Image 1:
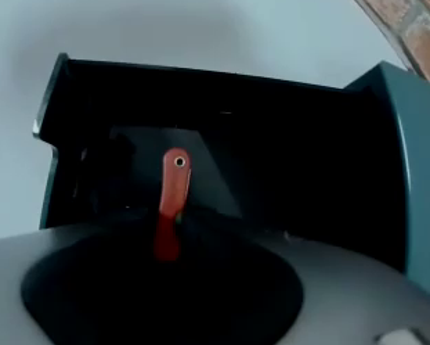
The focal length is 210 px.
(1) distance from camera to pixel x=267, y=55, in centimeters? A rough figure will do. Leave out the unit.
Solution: 16
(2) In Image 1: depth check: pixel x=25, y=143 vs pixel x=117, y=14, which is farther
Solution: pixel x=117, y=14
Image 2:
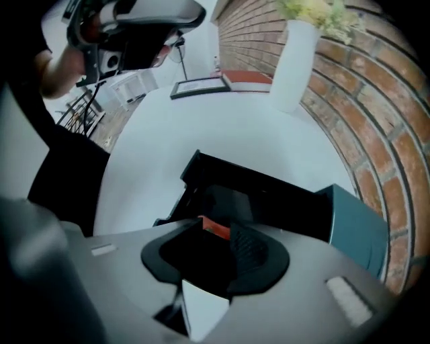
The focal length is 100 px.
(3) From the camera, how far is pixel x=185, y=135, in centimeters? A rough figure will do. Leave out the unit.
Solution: 20
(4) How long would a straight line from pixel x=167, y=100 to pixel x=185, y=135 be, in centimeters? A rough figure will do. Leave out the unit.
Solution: 20
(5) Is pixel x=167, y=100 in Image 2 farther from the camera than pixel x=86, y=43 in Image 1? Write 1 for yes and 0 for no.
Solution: 1
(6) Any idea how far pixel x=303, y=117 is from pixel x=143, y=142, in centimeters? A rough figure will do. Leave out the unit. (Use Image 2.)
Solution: 44
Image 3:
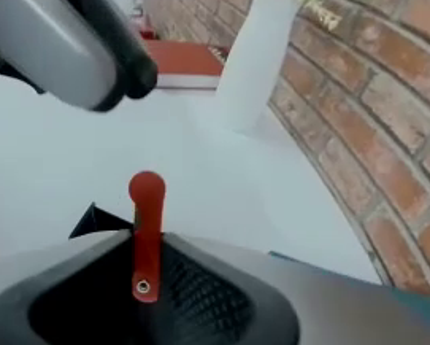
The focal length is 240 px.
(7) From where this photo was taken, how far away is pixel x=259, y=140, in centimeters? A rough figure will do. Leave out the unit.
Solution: 43
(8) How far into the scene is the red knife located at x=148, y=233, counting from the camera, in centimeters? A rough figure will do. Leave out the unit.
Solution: 11
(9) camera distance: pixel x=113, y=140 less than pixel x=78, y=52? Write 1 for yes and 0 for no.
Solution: 0
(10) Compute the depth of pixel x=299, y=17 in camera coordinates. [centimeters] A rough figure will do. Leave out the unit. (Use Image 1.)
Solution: 17
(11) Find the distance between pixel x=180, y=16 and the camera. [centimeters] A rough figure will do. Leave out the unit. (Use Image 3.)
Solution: 99
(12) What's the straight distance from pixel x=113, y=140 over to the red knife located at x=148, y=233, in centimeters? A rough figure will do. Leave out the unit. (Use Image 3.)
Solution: 25
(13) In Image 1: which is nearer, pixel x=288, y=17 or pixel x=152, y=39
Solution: pixel x=152, y=39
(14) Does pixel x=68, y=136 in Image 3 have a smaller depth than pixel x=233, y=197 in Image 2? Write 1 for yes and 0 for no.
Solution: 0
